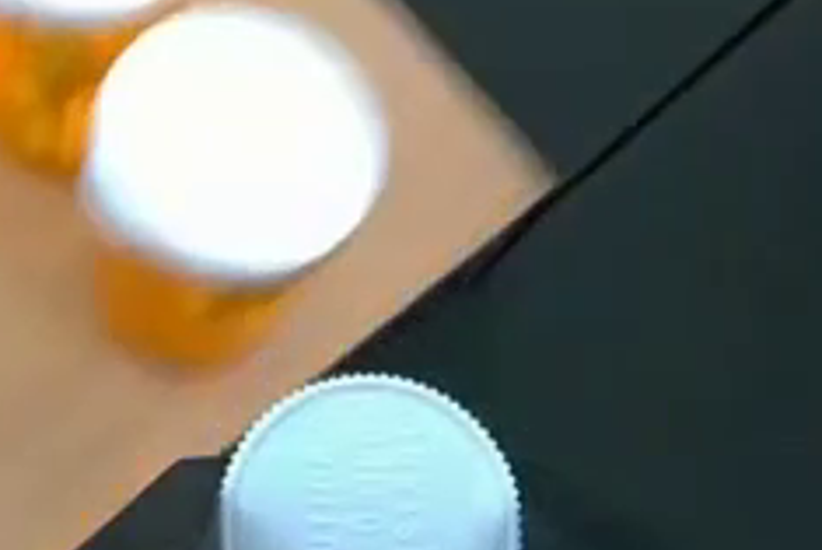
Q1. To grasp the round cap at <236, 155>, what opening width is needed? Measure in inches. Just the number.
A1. 1.7

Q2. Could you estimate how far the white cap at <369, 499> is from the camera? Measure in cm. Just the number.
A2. 9.3

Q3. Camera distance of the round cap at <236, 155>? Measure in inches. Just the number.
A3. 6.6

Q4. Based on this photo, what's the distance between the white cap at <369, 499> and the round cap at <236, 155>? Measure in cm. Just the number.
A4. 8.5

